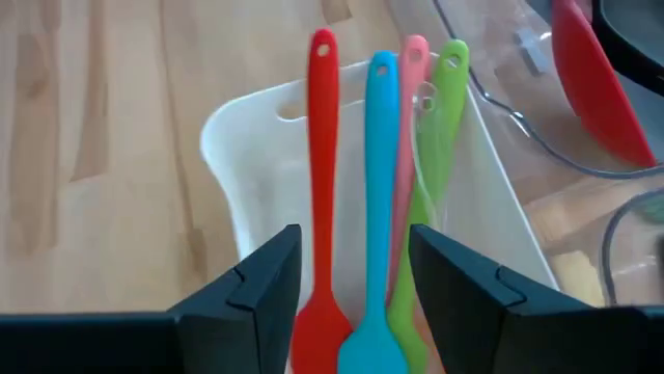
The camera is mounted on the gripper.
From the camera's perspective, does the hand sit right or left of the blue spatula at (379, 187)? left
OK, so which way does the white rectangular plastic bin at (223, 156) need to be slid to line up with the gripper, left or right in this view? right
For a robot that picked up the red spatula at (323, 156), which way would it carry it to reach the white rectangular plastic bin at (223, 156), left or right in the frame? left
